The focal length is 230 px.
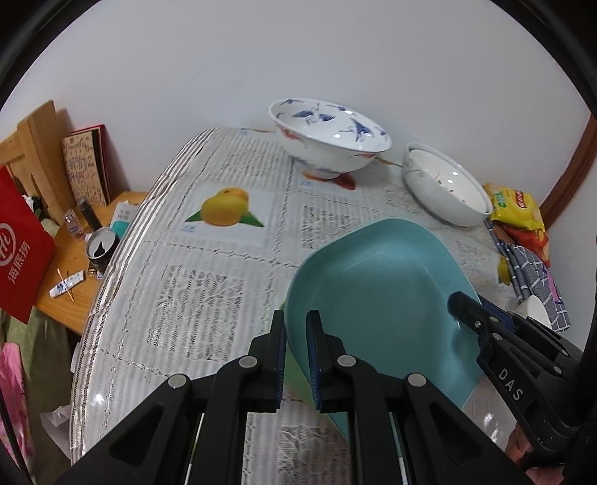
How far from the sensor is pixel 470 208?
0.260 m

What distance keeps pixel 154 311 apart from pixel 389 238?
205 mm

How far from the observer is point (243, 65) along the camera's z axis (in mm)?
281

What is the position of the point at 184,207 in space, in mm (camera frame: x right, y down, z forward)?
(-130, -61, 244)

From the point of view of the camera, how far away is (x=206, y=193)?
0.857ft

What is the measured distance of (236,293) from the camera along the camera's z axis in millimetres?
199

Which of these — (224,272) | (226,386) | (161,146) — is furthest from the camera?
(161,146)

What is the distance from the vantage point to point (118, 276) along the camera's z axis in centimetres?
18.1

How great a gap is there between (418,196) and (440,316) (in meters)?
0.235

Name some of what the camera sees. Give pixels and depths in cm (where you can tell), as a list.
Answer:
- red bag [18, 250]
- can [100, 247]: 22.2 cm
- green plate [294, 373]

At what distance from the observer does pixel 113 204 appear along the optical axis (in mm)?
444

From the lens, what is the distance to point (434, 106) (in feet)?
1.004

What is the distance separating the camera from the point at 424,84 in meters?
0.276

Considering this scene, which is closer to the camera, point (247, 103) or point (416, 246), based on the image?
point (416, 246)

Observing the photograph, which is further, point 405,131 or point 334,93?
point 405,131

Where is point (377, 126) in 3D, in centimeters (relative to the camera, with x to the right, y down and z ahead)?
(13.3, -21.6, 30.9)

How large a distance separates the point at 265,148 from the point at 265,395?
362 millimetres

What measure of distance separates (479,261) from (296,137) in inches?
13.63
